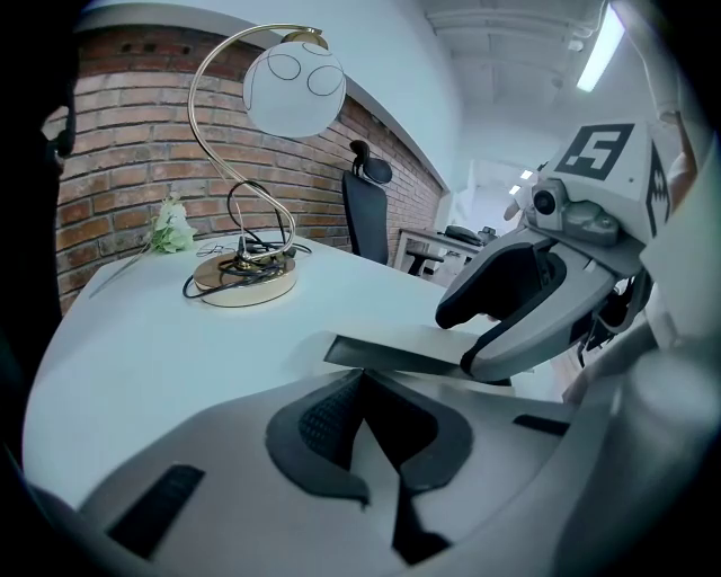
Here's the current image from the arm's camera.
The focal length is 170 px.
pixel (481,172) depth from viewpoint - 291 cm.
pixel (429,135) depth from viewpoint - 114 cm.
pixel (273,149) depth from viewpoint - 49 cm.
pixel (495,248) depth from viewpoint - 12 cm.
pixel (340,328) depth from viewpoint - 17 cm.
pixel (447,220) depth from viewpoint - 260 cm.
